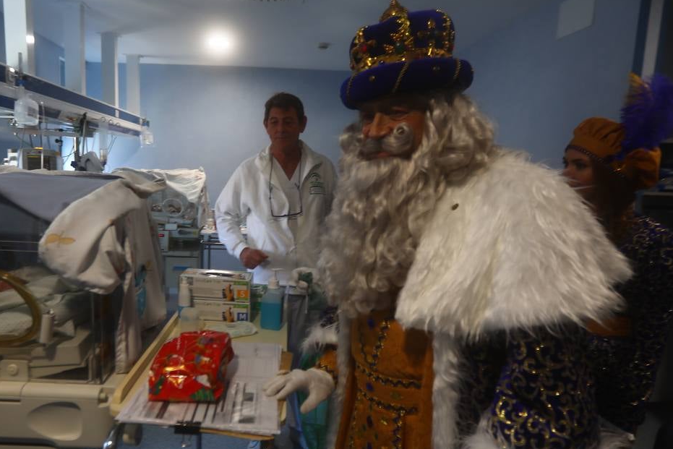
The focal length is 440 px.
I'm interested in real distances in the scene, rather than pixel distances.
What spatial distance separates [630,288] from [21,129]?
2842 mm

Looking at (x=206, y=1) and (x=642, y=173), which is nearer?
(x=642, y=173)

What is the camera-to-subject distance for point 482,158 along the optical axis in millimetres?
890

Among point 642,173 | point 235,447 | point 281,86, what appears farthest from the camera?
point 281,86

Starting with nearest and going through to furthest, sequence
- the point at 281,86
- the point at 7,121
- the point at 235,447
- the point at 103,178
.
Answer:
the point at 103,178
the point at 235,447
the point at 7,121
the point at 281,86

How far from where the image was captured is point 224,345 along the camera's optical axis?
1111 millimetres

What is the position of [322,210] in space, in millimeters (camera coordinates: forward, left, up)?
(2216, 83, 67)

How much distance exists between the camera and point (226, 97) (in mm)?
5867

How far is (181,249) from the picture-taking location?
3.56 m

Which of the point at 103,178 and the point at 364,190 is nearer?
the point at 364,190

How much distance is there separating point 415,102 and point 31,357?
42.8 inches

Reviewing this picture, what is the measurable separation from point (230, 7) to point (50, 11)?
1.67 metres

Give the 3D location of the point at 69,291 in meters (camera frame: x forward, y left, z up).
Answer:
(1.04, 0.70, -0.17)

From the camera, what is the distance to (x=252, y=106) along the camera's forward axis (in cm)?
593

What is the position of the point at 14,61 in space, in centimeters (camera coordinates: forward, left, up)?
(272, 218, 111)

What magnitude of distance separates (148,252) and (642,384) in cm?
153

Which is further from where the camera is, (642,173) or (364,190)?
(642,173)

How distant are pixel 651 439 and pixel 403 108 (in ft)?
9.50

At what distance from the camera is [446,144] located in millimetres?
879

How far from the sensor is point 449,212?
2.83ft

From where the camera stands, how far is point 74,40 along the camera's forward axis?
3.52 metres

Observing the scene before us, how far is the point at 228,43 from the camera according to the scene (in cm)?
466

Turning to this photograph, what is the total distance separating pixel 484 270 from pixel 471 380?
229 millimetres
